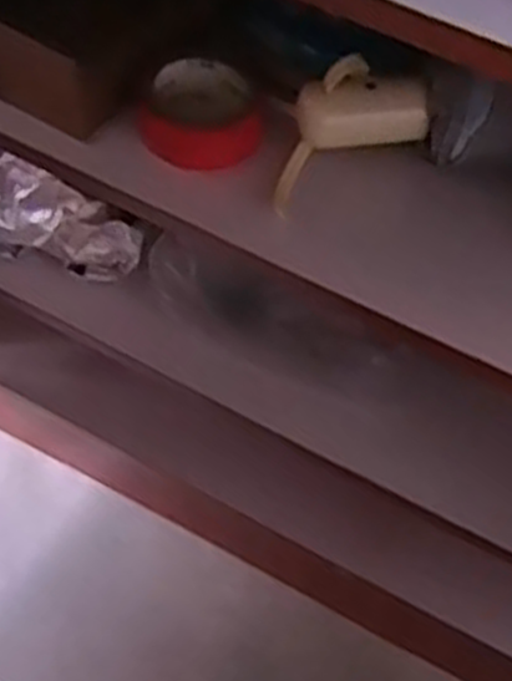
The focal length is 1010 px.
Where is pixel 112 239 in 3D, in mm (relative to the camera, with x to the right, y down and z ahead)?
(-89, -61, 661)

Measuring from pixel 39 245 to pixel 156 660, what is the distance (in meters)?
0.369

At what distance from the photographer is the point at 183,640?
83.9 cm

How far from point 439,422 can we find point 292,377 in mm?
116

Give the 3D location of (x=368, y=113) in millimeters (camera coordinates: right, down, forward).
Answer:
(56, -109, 514)

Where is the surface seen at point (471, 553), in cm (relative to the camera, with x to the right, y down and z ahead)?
(14.7, 14.5, 66.7)

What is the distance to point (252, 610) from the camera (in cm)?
84.1

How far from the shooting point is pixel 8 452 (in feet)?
3.036

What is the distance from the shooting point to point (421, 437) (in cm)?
64.6

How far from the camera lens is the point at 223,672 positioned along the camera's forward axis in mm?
820

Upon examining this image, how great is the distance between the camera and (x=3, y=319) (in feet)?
3.006

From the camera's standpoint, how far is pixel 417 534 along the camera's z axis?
0.699 meters

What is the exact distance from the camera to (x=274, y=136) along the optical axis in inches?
21.19

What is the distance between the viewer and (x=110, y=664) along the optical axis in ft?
2.741

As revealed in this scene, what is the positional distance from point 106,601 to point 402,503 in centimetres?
30.9

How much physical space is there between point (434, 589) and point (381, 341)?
200mm

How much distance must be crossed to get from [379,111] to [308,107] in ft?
0.115

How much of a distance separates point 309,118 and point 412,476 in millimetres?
260
